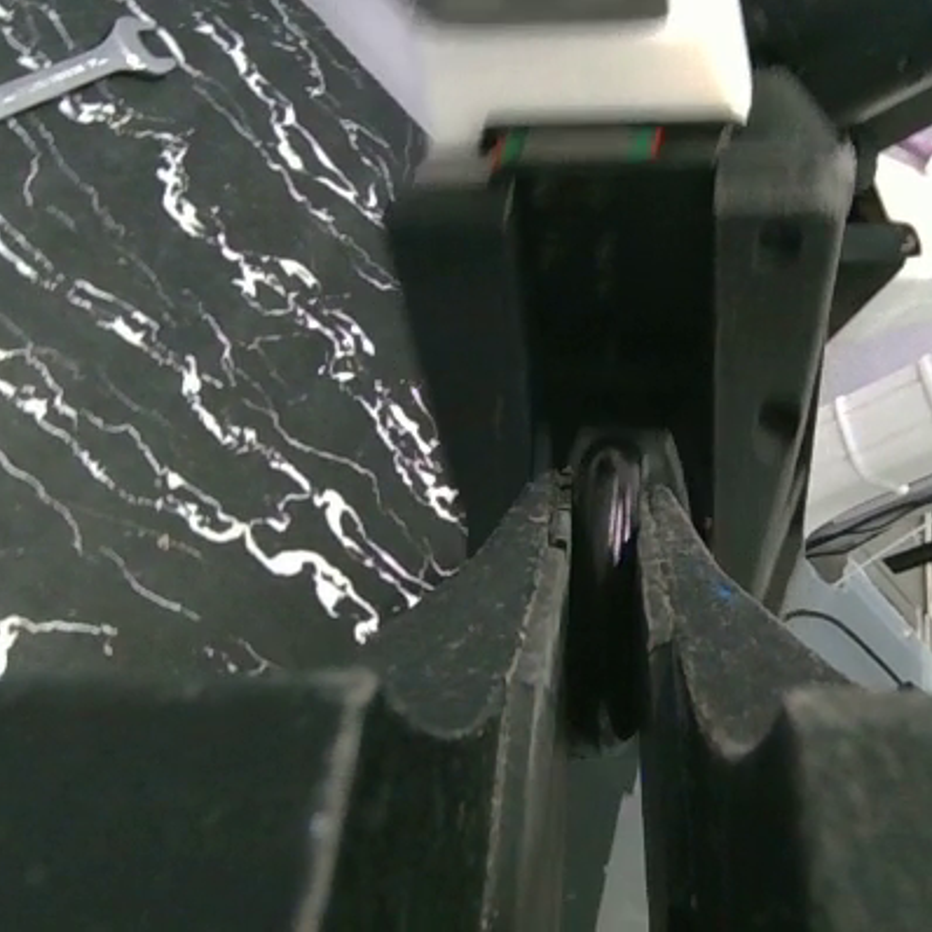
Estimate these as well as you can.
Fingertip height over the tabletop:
34.0 centimeters
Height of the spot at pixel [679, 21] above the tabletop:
37.3 centimeters
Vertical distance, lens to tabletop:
42.5 centimeters
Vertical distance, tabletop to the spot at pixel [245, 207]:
0.0 centimeters
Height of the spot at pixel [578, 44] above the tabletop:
35.8 centimeters
